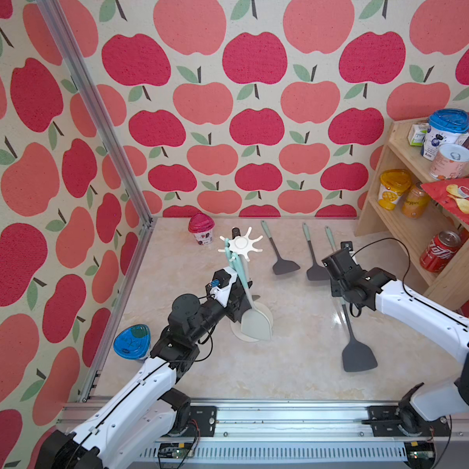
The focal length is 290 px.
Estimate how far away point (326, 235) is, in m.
1.174
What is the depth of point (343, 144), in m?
1.016
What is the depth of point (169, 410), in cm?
63.4
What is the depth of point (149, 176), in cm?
111.1
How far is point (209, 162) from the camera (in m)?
1.061
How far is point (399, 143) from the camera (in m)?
0.834
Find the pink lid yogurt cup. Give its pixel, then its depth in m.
(200, 225), 1.072 m
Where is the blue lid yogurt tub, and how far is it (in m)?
(445, 126), 0.706 m
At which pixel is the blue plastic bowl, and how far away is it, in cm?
(133, 342), 79.2 cm
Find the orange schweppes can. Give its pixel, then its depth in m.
(415, 202), 0.884 m
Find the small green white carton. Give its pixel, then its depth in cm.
(418, 131), 79.7 cm
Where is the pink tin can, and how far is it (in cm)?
(449, 162), 68.1 cm
